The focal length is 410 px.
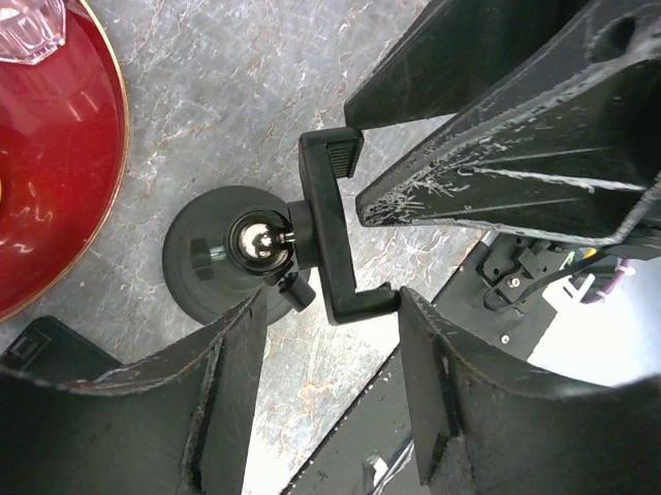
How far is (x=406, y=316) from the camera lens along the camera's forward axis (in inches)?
5.10

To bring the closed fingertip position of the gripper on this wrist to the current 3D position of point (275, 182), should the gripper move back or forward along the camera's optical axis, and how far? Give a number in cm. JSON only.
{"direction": "forward", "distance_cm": 18.2}

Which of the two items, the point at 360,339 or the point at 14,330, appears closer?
the point at 14,330

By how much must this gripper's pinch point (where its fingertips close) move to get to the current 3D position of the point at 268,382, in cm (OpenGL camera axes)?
(-5.3, -8.7, -17.1)

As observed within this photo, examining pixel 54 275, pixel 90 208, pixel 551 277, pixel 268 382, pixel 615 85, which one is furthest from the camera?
pixel 551 277

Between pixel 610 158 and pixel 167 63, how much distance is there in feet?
1.024

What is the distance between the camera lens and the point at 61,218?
281 mm

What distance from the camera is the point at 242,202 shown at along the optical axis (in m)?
0.309

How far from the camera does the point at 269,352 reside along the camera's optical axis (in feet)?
1.055

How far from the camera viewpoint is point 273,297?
1.050ft

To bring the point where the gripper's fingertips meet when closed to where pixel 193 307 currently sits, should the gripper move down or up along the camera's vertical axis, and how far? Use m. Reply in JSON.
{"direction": "down", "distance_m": 0.025}

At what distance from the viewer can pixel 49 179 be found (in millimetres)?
280

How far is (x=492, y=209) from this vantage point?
5.15 inches

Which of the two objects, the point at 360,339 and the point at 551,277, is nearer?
the point at 360,339

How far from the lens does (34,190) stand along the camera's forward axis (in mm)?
277

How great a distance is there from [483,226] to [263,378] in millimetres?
240

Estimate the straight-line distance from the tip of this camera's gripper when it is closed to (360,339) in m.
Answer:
0.205

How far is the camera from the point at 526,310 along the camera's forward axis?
38.5 centimetres

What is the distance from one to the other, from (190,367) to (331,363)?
0.875ft

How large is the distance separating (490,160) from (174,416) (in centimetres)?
9.8

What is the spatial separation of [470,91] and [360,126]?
1.75 inches

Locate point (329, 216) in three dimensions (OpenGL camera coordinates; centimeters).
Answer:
(-0.2, 1.2, -14.5)

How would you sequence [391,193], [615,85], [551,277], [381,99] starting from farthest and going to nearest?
[551,277] → [381,99] → [391,193] → [615,85]

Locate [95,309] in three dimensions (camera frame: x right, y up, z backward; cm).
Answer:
(-17.3, -4.4, -28.8)

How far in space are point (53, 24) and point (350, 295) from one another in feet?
0.961

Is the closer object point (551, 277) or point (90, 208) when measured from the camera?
point (90, 208)

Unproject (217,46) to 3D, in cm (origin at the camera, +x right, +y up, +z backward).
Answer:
(-9.6, 16.3, -32.4)
